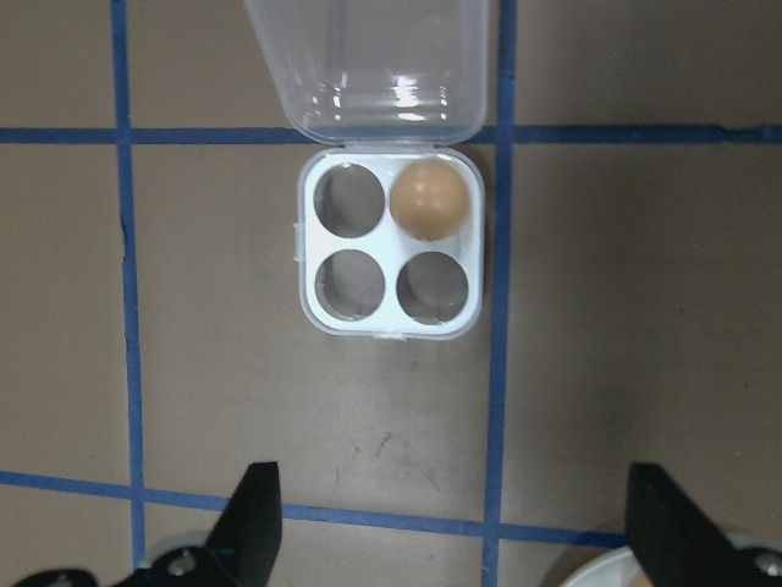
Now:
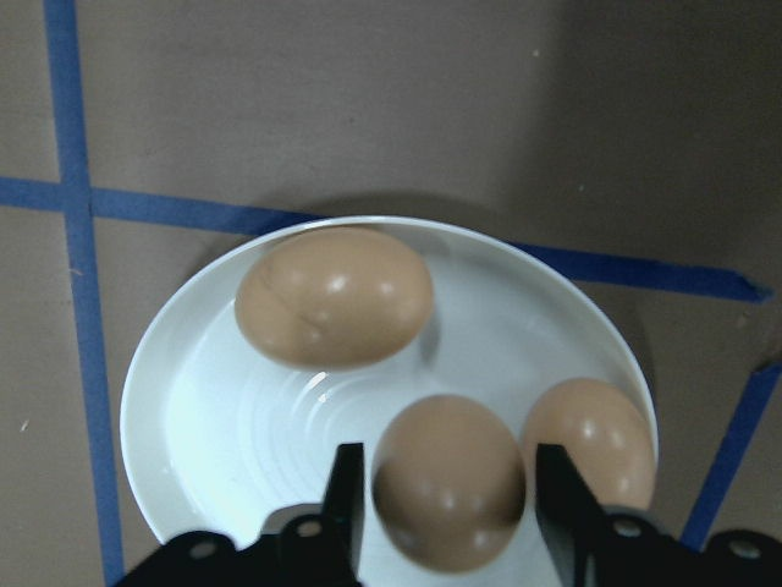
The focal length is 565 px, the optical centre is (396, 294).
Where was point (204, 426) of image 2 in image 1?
out of view
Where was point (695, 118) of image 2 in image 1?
out of view
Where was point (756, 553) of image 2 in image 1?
on the gripper
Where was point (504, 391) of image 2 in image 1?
out of view
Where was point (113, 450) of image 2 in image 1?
out of view
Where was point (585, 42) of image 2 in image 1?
out of view
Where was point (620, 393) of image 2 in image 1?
out of view
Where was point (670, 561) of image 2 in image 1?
on the gripper
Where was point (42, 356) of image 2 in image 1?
out of view
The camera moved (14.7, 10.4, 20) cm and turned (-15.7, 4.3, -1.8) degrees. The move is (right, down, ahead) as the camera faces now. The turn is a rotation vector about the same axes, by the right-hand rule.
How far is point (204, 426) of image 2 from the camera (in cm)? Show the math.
Match in image 1: out of view, so can't triangulate
Depth ≈ 21.0 cm
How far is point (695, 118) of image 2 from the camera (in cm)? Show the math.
Match in image 1: out of view, so can't triangulate
Depth ≈ 16.2 cm
